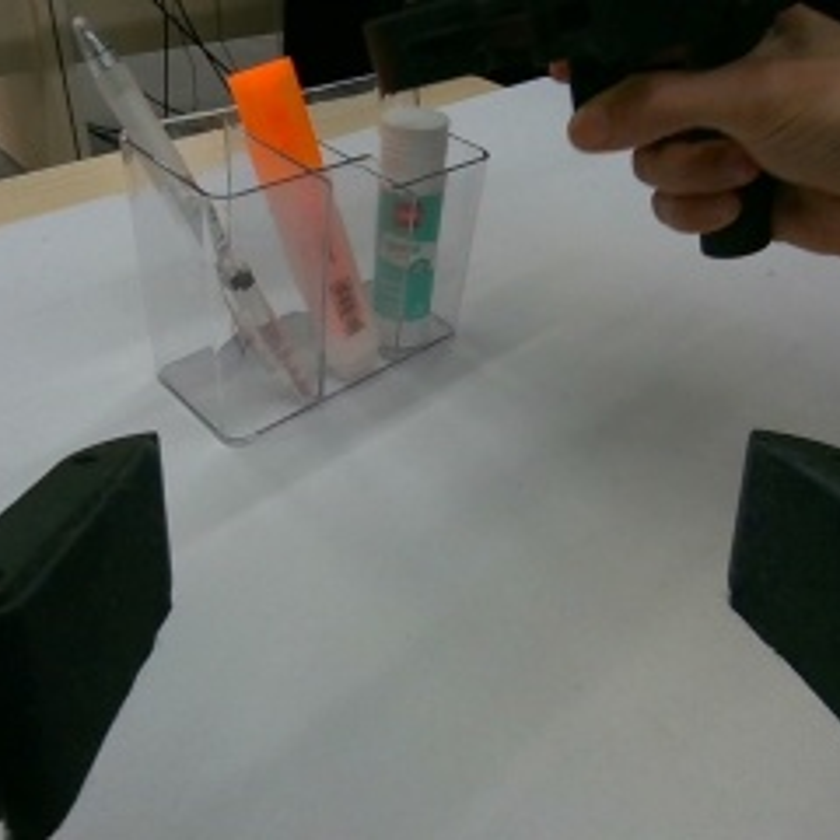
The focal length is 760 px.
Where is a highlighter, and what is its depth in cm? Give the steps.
Position in the image: (264, 89)
Endpoints: (258, 68), (355, 375)
Apparent span = sqrt((355 - 258)^2 + (375 - 68)^2) = 322 px
Actual span: about 11.8 cm
Depth = focal length * actual span / apparent span = 760 * 11.8 / 322 = 27.9 cm
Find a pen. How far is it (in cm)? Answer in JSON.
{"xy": [250, 306], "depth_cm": 25.1}
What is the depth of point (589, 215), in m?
0.457
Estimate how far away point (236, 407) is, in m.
0.275
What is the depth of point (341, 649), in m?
0.224
